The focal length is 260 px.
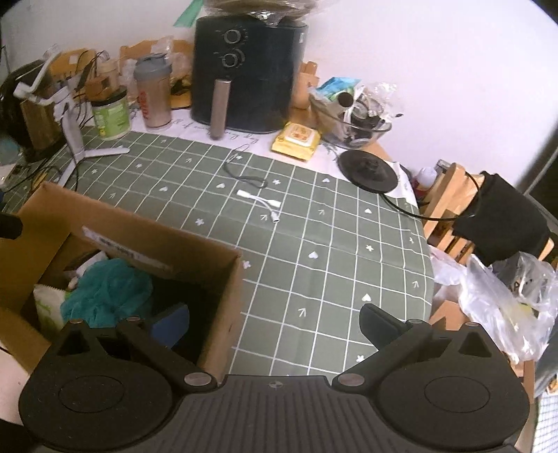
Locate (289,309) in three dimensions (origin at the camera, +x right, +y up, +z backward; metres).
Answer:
(0.020, -0.093, -0.355)

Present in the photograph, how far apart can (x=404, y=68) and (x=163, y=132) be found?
2.453 feet

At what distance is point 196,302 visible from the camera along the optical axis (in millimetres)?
250

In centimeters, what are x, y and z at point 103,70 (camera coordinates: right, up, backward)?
(-39.2, 39.3, -40.4)

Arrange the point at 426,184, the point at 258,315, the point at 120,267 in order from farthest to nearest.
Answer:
1. the point at 426,184
2. the point at 258,315
3. the point at 120,267

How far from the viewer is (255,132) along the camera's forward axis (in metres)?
0.59

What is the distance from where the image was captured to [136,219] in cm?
20.6

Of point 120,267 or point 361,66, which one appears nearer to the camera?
point 120,267

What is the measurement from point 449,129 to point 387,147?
255 millimetres

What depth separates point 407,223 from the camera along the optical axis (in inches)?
19.65

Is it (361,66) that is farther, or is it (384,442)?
(361,66)

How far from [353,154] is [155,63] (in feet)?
1.67

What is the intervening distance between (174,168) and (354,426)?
21.04 inches

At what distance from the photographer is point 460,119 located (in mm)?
672

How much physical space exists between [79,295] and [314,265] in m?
0.33

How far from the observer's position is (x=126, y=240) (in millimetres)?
231

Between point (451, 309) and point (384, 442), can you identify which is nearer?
point (384, 442)

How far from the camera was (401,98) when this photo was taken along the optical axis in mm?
706

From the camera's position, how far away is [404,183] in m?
0.58

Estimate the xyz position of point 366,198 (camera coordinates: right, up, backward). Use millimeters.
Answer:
(193, 94, -526)

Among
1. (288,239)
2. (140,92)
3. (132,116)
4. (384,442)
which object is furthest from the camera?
(132,116)

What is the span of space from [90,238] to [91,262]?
3.1 cm

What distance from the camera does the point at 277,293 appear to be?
0.37 meters
